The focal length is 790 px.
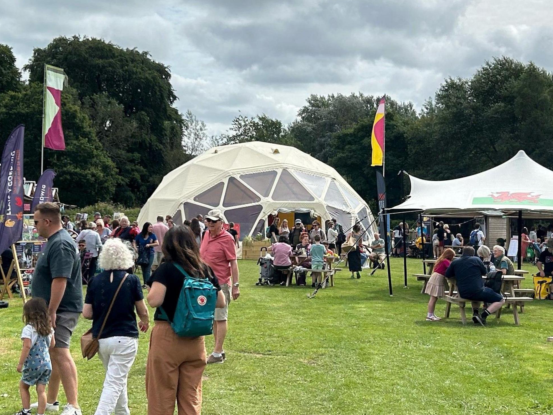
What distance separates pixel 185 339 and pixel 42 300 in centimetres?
156

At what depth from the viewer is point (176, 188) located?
3213 centimetres

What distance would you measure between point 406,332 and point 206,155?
24088 millimetres

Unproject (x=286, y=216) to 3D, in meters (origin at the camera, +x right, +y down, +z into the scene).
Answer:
(0.41, 0.38, 31.53)

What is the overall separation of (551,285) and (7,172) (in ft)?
38.0

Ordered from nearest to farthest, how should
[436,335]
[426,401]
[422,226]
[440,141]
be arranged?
[426,401] → [436,335] → [422,226] → [440,141]

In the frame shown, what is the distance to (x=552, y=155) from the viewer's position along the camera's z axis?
152 ft

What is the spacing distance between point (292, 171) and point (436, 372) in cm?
2380

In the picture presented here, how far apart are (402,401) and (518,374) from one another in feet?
6.62

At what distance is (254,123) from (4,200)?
160ft

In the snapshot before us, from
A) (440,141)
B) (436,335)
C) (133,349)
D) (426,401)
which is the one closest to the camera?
(133,349)

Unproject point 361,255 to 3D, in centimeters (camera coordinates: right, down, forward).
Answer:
(250, 140, 2291)

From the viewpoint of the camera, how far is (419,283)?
791 inches

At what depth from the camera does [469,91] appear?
4914 cm

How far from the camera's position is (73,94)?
4790cm

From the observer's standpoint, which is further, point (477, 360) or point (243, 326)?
point (243, 326)

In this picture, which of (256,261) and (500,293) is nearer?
(500,293)

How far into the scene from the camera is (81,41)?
5239cm

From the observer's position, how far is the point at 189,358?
5168 millimetres

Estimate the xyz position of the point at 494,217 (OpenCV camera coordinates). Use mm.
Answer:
(8708, 402, 31086)

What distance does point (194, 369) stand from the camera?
5231 mm

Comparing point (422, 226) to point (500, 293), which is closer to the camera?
point (500, 293)

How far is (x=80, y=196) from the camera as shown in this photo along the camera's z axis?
44060mm
